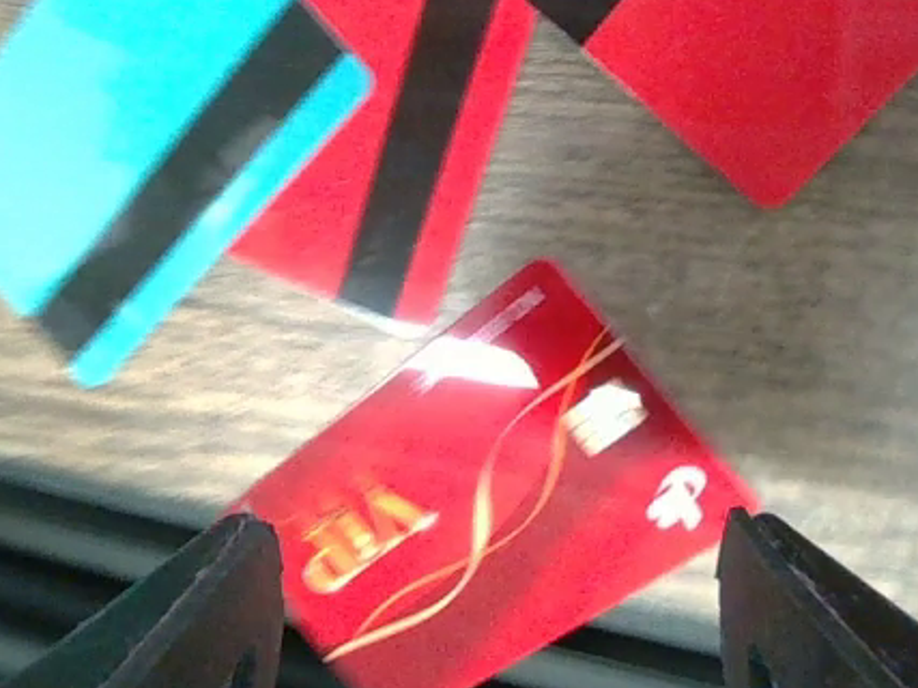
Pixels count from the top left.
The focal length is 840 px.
Are the gripper and the red card seen at (x=517, y=480) aligned to within 1 centimetre? Write 1 for yes and 0 for no.
0
